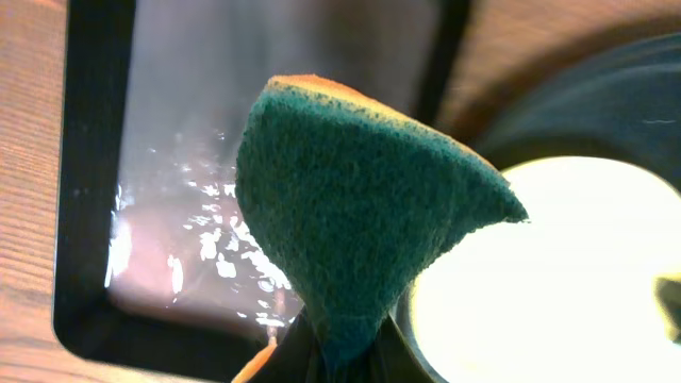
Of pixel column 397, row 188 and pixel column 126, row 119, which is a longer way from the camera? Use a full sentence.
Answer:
Comparing pixel column 397, row 188 with pixel column 126, row 119, the object at greater depth is pixel column 126, row 119.
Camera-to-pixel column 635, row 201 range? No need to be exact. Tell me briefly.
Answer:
Pixel column 635, row 201 is at a depth of 23 cm.
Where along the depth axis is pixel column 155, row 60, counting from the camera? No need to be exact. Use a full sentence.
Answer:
The image puts pixel column 155, row 60 at a depth of 20 cm.
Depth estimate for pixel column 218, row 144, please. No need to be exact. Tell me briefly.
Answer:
The depth of pixel column 218, row 144 is 22 cm.
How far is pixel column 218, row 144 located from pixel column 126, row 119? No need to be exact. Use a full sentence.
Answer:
As the crow flies, pixel column 218, row 144 to pixel column 126, row 119 is 6 cm.
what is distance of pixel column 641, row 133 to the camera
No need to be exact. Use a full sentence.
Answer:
From where the picture was taken, pixel column 641, row 133 is about 22 cm away.
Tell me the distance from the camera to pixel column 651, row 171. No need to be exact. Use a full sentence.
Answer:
Pixel column 651, row 171 appears at a camera distance of 23 cm.
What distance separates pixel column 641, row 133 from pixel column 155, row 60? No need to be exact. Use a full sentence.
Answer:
Taking depth into account, pixel column 641, row 133 and pixel column 155, row 60 are 31 cm apart.
